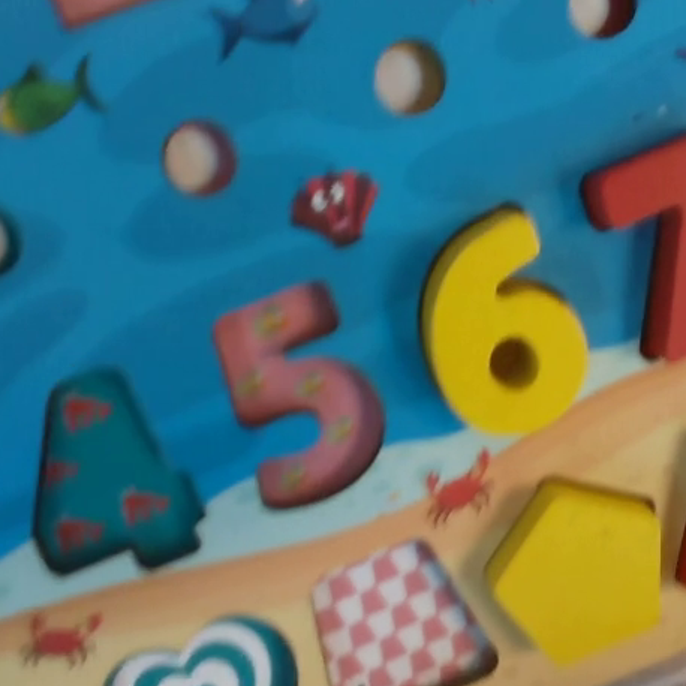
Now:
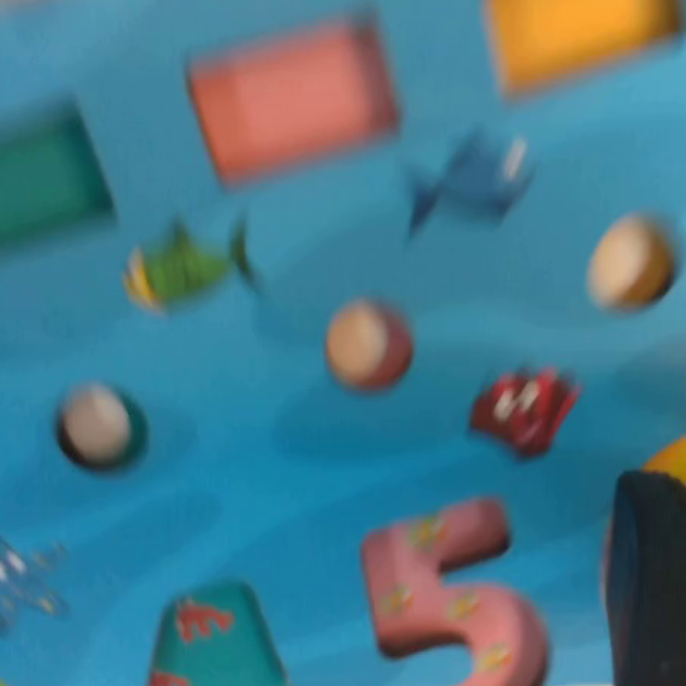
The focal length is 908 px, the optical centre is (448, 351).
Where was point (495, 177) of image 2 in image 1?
[284, 13]
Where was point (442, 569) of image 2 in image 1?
[286, 349]
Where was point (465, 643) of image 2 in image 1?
[313, 413]
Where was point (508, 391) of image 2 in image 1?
[320, 190]
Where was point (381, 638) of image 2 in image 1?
[241, 415]
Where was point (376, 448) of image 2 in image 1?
[217, 246]
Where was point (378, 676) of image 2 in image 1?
[242, 443]
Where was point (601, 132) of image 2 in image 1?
out of view
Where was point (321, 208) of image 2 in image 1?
[146, 43]
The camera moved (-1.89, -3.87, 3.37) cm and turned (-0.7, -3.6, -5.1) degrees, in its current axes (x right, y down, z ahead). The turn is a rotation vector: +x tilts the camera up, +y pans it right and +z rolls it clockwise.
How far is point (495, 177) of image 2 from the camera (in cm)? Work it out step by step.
Match in image 1: (284, 13)
Lens distortion: small
With the camera's turn undone = (284, 13) rotated by (0.7, 3.6, 5.1) degrees = (373, -8)
Parallax in y = -8 - 177 = -185 px
Pixels from centre = -8 - 351 = -359 px
Depth = (focal length * move down - pixels from centre * move ahead) / parallax = (908 * (-3.87) - (-359) * 3.37) / (-185) = (-3513.96 - (-1209.83)) / (-185) = -2304.13 / (-185) = 12.5 cm
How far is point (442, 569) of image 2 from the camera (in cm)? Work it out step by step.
Match in image 1: (286, 349)
Lens distortion: small
With the camera's turn undone = (286, 349) rotated by (0.7, 3.6, 5.1) degrees = (345, 326)
Parallax in y = 326 - 569 = -243 px
Pixels from centre = 326 - 351 = -25 px
Depth = (focal length * move down - pixels from centre * move ahead) / parallax = (908 * (-3.87) - (-25) * 3.37) / (-243) = (-3513.96 - (-84.25)) / (-243) = -3429.71 / (-243) = 14.1 cm
